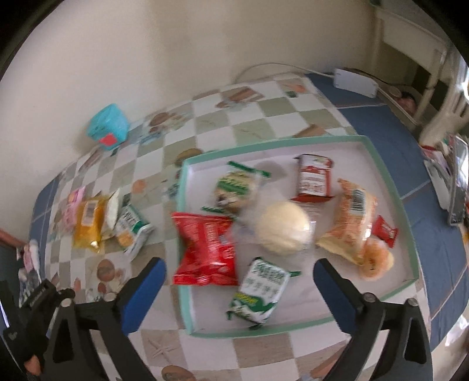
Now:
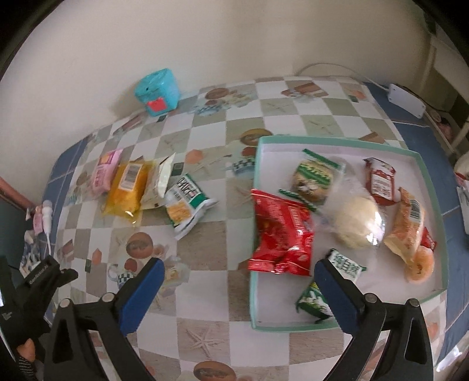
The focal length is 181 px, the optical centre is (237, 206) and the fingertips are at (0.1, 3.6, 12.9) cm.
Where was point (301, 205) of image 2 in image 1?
[223, 219]
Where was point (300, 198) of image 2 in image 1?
[223, 212]
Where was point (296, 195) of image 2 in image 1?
[220, 209]
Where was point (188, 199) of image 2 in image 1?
[130, 228]
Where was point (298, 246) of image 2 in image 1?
[213, 259]
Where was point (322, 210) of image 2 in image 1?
[243, 221]
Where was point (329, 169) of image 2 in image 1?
[250, 178]
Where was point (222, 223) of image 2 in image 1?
[161, 244]
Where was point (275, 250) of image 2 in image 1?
[194, 265]
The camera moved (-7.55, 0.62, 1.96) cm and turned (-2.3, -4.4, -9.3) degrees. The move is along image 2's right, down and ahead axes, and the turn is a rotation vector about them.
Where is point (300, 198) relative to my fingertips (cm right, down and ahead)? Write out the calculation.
Same point in image 1: (223, 212)
Lens distortion: small
With the camera's turn undone = (223, 212) rotated by (2.3, 4.4, 9.3) degrees = (237, 204)
Parallax in x = 237 - 300 = -63 px
Pixels from centre = 237 - 237 = 0 px
Depth = (focal length × move right - pixels from centre × move ahead) / parallax = (181 × (-7.55) - 0 × 1.96) / (-63) = (-1366.55 - 0) / (-63) = -1366.55 / (-63) = 21.7 cm
Right of the camera ≈ 7.8 cm
Down from the camera ≈ -1.0 cm
From the fingertips = (right, down, depth) - fingertips = (7.8, -1.0, 21.7) - (0.1, 3.6, 12.9) = (7.7, -4.6, 8.8) cm
Is that point where the fingertips would close? no
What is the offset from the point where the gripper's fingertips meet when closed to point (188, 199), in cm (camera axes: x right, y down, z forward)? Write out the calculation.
Same point in image 1: (130, 228)
Lens distortion: too large to triangulate
Depth ≈ 21.2 cm
Right of the camera ≈ -5.9 cm
Down from the camera ≈ -0.8 cm
From the fingertips = (right, down, depth) - fingertips = (-5.9, -0.8, 21.2) - (0.1, 3.6, 12.9) = (-6.0, -4.4, 8.3) cm
Is that point where the fingertips would close? no
